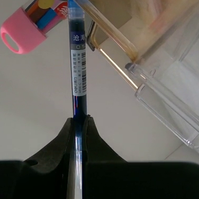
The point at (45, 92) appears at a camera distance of 46.8 centimetres.
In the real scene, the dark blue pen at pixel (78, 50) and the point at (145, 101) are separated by 14.8 centimetres, point to point.
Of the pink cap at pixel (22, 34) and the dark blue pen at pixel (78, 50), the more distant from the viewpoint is the pink cap.
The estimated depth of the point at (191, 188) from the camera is 3.1 centimetres.
